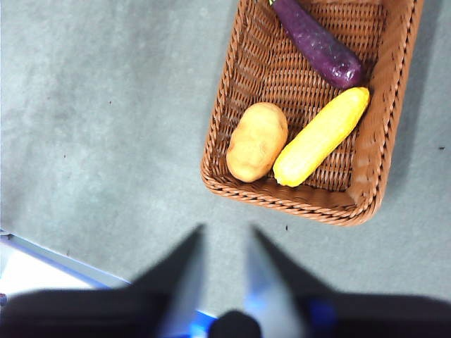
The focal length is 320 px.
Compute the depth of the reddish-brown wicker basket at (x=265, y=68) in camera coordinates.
16.1 in
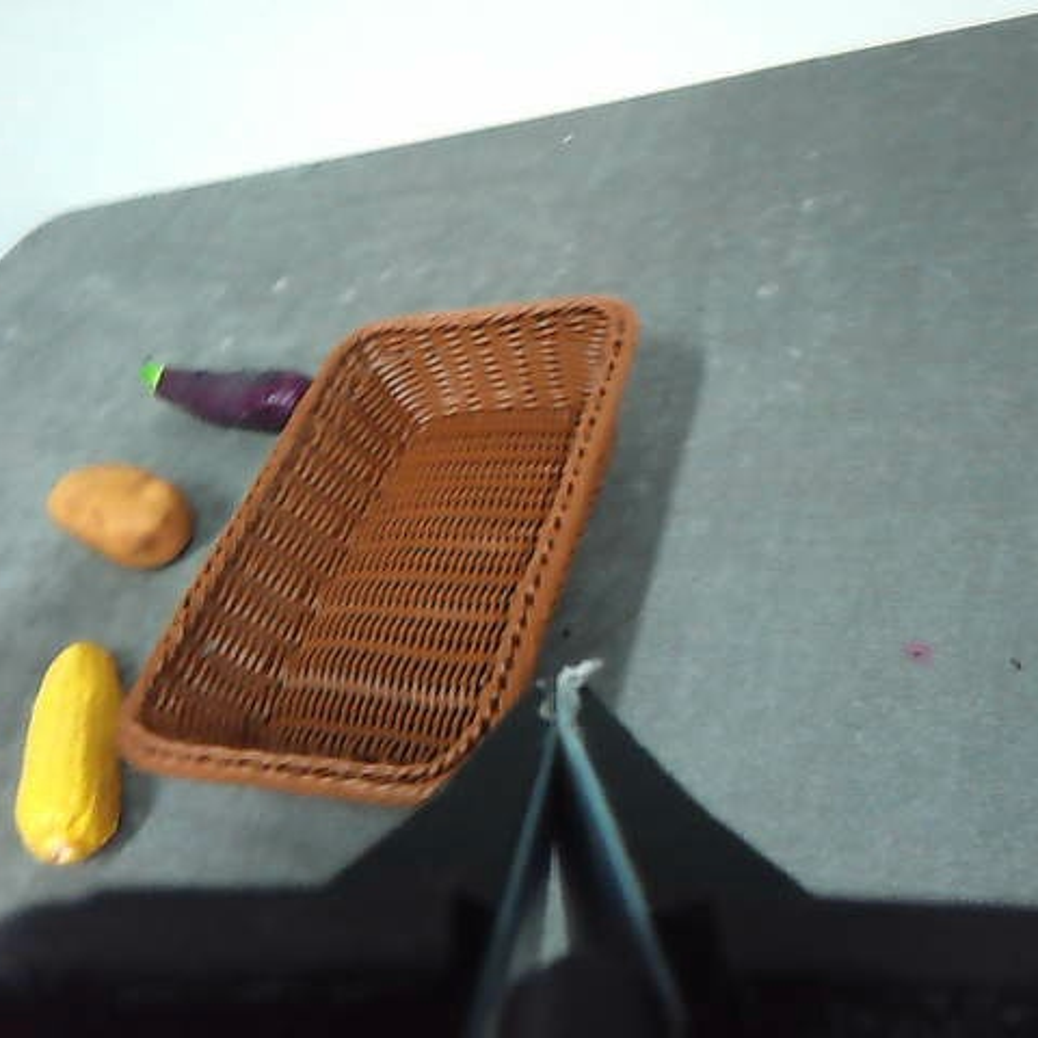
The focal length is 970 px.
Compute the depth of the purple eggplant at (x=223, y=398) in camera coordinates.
25.1 in
